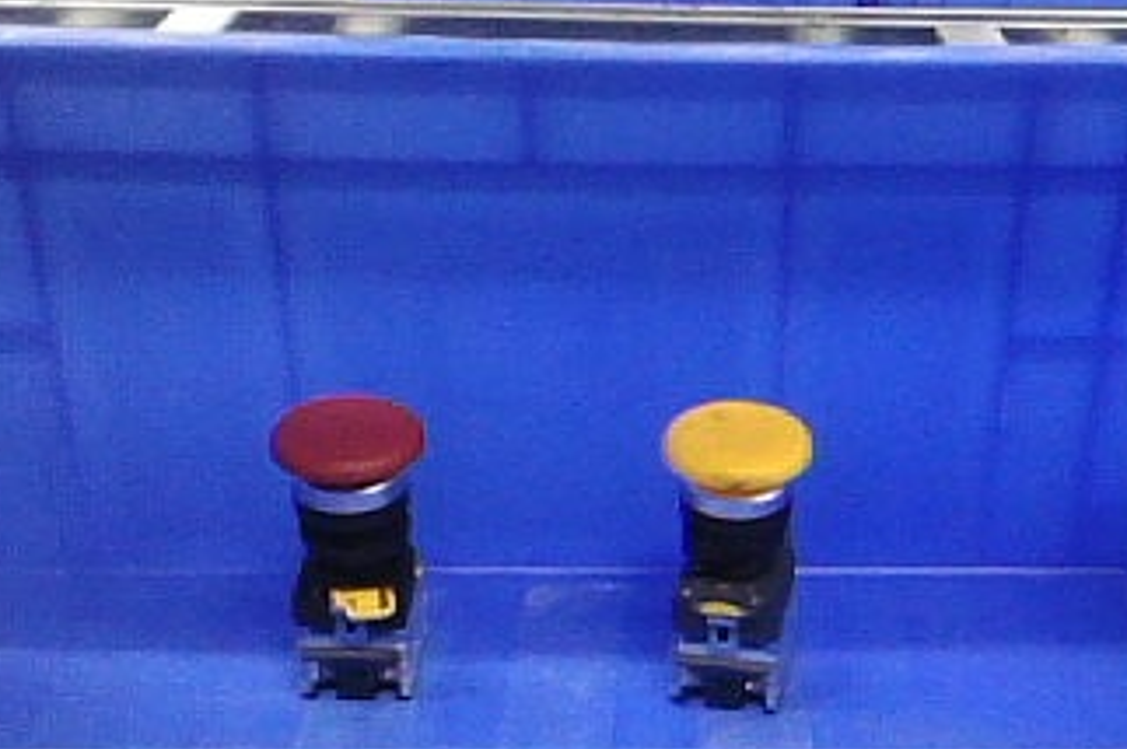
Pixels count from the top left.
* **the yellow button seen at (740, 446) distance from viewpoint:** 408 millimetres
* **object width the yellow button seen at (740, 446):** 36 millimetres
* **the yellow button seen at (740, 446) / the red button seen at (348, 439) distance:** 94 millimetres
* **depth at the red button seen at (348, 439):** 409 millimetres
